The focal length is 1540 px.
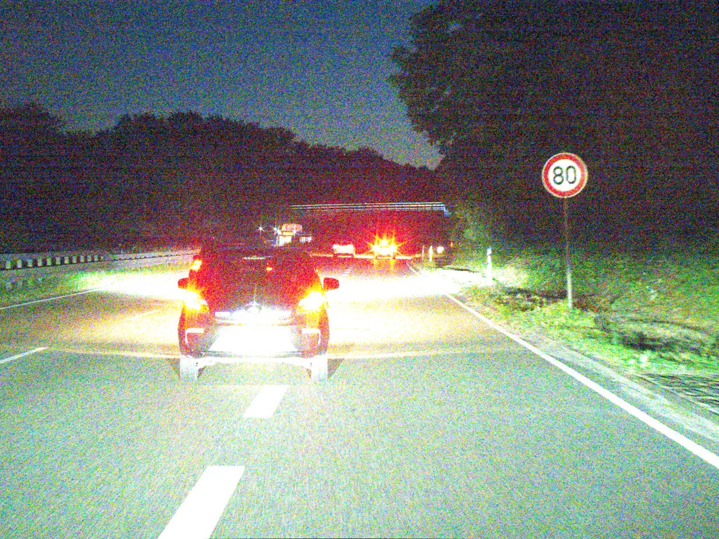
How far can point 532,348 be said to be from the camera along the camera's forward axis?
74.8 feet

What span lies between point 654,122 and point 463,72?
929 centimetres

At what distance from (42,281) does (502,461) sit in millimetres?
34958

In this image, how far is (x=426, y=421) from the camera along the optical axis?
1336cm

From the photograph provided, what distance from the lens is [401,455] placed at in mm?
11107

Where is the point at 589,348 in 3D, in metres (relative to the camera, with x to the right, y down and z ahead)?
(3.15, 1.08, 21.17)

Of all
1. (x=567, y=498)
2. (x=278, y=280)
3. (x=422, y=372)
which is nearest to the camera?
(x=567, y=498)

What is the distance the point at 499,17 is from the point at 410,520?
36.6m

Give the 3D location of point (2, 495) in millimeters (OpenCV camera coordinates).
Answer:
(-2151, 1355, 9257)

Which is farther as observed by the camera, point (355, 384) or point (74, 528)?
point (355, 384)

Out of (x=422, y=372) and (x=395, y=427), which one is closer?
(x=395, y=427)

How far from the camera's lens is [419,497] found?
9417mm

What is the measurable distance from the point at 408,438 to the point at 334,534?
397 cm

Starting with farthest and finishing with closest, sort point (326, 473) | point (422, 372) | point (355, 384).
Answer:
point (422, 372), point (355, 384), point (326, 473)

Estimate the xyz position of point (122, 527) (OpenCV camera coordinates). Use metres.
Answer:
(-1.27, 1.38, 8.25)

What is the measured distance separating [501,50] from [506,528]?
104 feet

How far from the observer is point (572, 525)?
8.48 meters

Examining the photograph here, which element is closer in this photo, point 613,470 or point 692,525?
point 692,525

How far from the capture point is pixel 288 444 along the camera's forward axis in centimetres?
1177

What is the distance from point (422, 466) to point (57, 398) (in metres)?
5.42

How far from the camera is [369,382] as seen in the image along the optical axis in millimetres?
17111

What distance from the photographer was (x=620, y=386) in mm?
16730

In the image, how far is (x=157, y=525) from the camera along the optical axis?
836cm
